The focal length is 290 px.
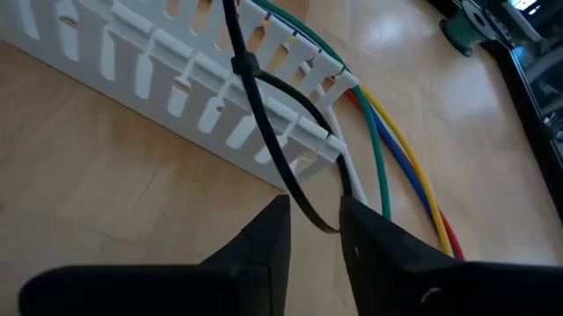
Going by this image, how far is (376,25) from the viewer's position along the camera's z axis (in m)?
0.304

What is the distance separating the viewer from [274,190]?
153 millimetres

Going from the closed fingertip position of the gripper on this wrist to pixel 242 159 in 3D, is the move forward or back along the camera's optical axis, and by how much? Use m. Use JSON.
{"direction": "forward", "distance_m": 0.032}

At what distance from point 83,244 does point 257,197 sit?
0.243 feet

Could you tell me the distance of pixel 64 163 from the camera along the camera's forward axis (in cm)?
10.9

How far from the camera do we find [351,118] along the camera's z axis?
0.209 meters

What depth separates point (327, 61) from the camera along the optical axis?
6.19 inches

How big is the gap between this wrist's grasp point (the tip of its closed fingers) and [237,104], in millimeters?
49

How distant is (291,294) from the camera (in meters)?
0.133

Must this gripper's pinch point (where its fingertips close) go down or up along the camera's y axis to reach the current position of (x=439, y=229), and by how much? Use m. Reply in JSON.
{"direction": "down", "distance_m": 0.030}

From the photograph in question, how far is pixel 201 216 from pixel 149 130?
0.047 meters

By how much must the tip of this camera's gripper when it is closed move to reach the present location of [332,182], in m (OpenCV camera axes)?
(0.020, -0.004, 0.065)

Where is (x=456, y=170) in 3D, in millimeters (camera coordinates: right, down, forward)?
(154, 11, 252)

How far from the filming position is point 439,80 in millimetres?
326

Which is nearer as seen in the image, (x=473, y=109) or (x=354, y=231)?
(x=354, y=231)

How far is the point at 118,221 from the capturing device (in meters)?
0.110

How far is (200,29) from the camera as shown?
17.4 centimetres

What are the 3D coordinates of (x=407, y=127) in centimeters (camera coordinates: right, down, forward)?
(10.5, -2.6, 24.1)

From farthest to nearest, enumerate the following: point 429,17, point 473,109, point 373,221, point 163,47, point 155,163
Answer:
1. point 429,17
2. point 473,109
3. point 155,163
4. point 163,47
5. point 373,221

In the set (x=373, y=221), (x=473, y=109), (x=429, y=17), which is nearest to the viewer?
(x=373, y=221)

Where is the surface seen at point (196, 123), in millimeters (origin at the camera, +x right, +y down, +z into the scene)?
(-39, -16, 130)

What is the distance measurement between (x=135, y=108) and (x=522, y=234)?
0.328m

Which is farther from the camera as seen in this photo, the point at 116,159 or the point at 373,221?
the point at 116,159

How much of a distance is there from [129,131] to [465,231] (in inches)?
9.38

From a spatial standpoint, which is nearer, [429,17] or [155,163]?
[155,163]

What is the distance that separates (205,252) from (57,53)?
0.101m

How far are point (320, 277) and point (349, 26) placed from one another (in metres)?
0.229
